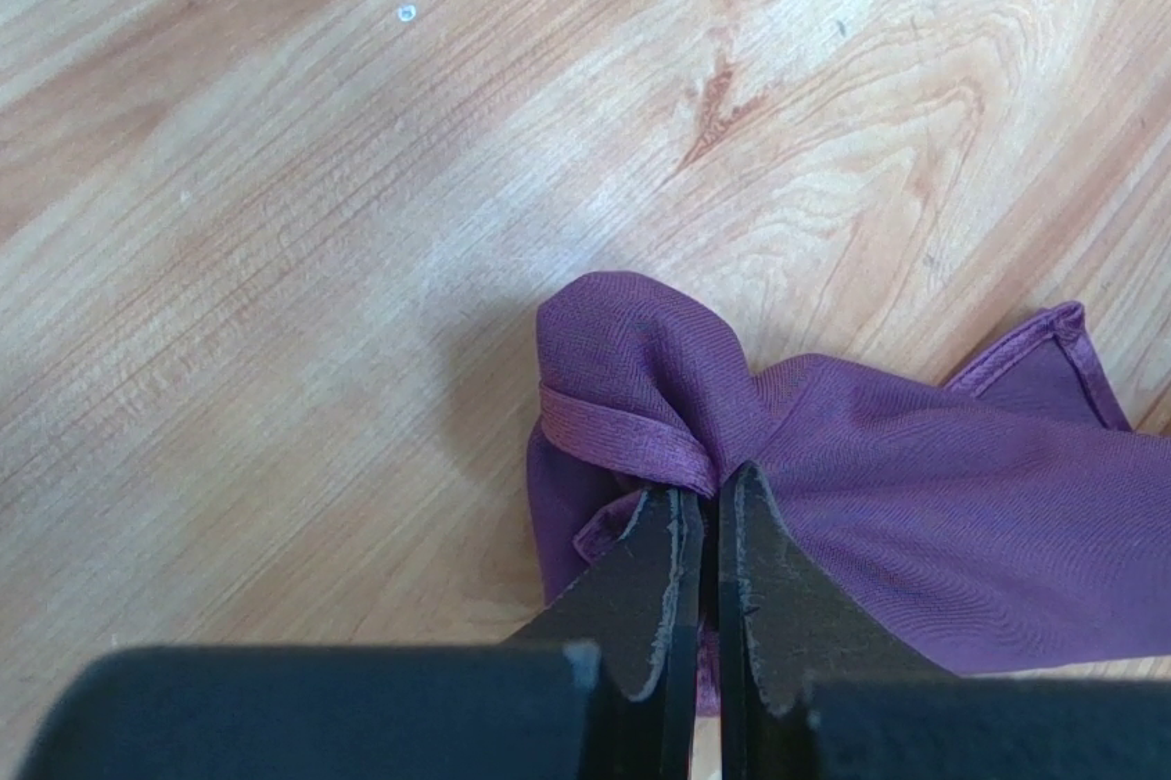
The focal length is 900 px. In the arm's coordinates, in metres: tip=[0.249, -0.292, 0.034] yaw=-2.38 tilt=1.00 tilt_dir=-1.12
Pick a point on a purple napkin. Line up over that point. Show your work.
Purple napkin: pixel (1045, 538)
Where the gripper would land: (653, 476)
Offset right in the image: about 0.072 m
Offset up in the image: about -0.012 m
Image right, in the arm's axes = (cos(yaw), sin(yaw)) = (cos(-2.38), sin(-2.38)) = (-0.724, -0.690)
Image up, in the arm's axes = (-sin(yaw), cos(yaw)) = (0.690, -0.724)
Move = offset right * image right + offset up * image up = 0.072 * (-0.724, -0.690) + (-0.012) * (0.690, -0.724) = (-0.060, -0.041) m
Target = tip + move = (0.249, -0.292) + (-0.060, -0.041) = (0.189, -0.333) m
Distance to move = sqrt((-0.060)^2 + (-0.041)^2) = 0.073 m
Lined up before moving (within 0.02 m)? 0.073 >= 0.02, so no
